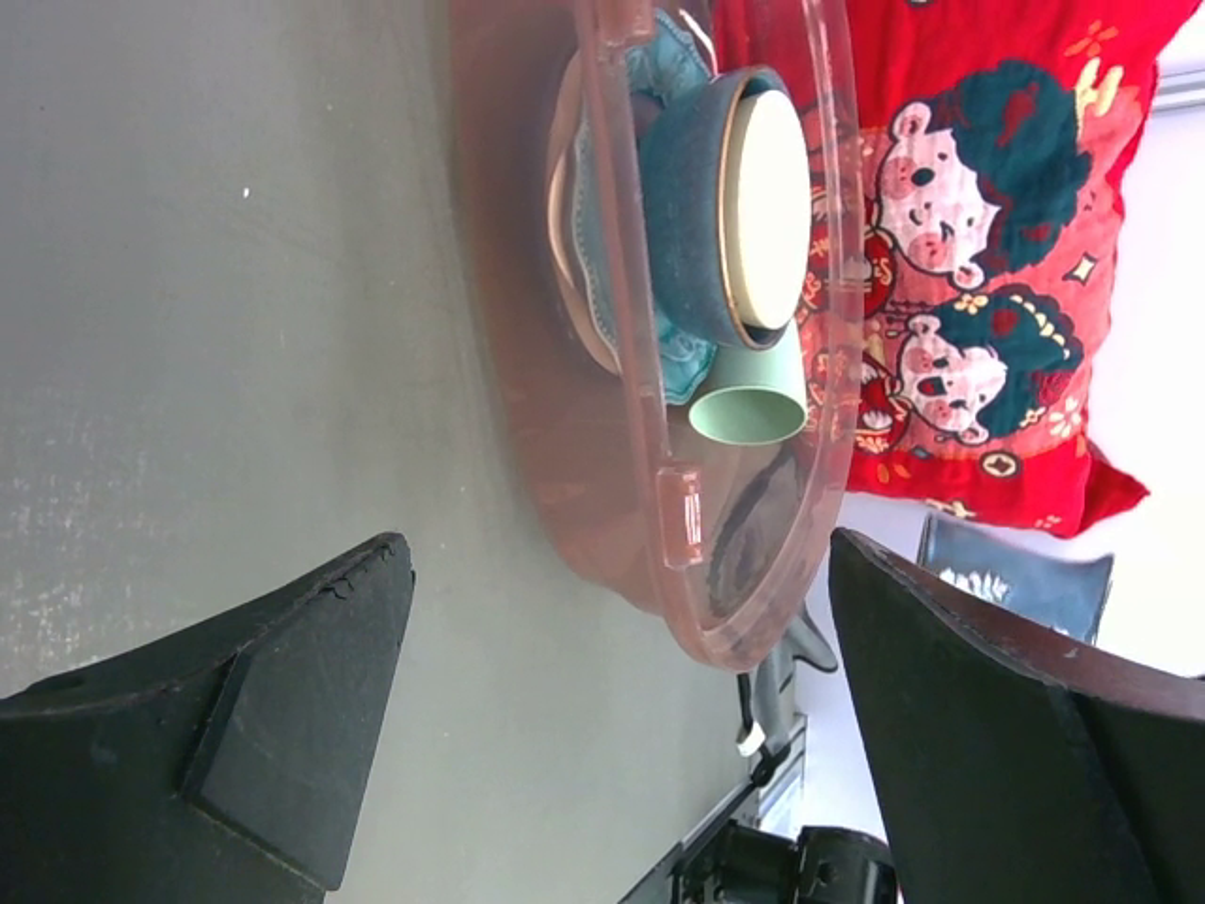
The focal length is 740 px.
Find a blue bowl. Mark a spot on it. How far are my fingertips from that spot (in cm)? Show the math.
Where the fingertips would meet: at (616, 548), depth ≈ 14.9 cm
Blue bowl: at (684, 145), depth ≈ 33.2 cm
Ahead = object depth − fingertip depth = 33.2 − 14.9 = 18.3 cm
Right of the fingertips ≈ 3.2 cm
Down from the fingertips ≈ -15.8 cm
Total distance = √(ahead² + right² + down²) = √(18.3² + 3.2² + (-15.8)²) = 24.4 cm
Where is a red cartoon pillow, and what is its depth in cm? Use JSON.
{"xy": [1002, 113], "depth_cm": 52.6}
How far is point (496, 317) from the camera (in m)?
0.350
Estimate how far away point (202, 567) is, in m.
0.231
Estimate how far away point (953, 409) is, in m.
0.672
